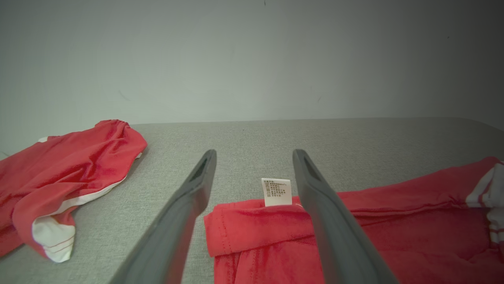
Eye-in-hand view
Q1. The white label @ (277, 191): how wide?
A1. About 0.025 m.

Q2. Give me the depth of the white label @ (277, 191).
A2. About 0.174 m.

